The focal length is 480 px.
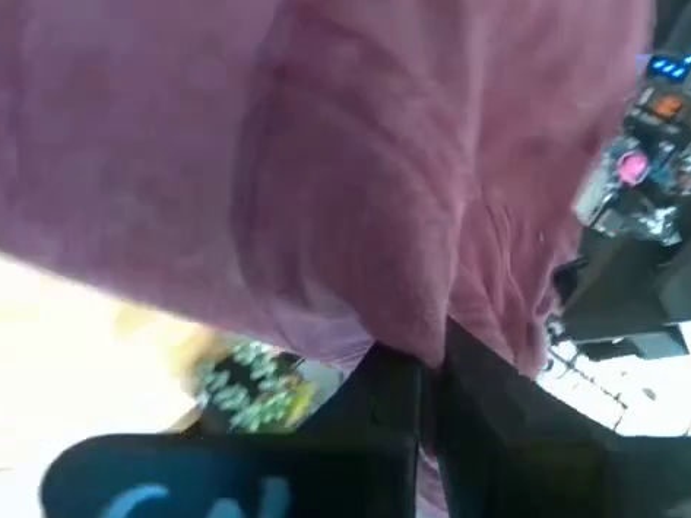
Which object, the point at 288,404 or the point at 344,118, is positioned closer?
the point at 344,118

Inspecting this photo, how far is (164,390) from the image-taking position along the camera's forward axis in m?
0.419

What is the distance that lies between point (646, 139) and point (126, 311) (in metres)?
4.962

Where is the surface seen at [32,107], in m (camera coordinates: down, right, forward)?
(-0.043, -0.088, 0.138)

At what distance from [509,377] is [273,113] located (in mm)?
92

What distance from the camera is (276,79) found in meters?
0.128

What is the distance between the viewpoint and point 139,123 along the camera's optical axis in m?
0.139

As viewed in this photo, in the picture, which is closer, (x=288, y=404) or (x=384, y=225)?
(x=384, y=225)

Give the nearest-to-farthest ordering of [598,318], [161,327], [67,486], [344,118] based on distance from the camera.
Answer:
[67,486], [344,118], [598,318], [161,327]

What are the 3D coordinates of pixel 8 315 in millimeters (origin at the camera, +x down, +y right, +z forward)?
(31, -180, 261)

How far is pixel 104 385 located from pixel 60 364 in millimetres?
52

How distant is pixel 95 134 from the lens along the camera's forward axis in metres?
0.140

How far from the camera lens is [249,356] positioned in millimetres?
426

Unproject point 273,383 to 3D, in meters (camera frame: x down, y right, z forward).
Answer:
(0.109, -0.062, 0.418)

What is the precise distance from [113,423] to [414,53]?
389 mm

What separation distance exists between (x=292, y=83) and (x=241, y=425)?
1.122 ft

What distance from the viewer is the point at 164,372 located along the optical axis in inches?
15.89

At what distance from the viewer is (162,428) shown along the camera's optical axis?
456 millimetres

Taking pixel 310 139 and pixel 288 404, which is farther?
pixel 288 404

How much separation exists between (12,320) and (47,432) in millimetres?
120

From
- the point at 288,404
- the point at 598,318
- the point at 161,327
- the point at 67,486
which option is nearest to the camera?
the point at 67,486

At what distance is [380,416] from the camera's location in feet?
0.200

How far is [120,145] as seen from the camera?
0.462ft
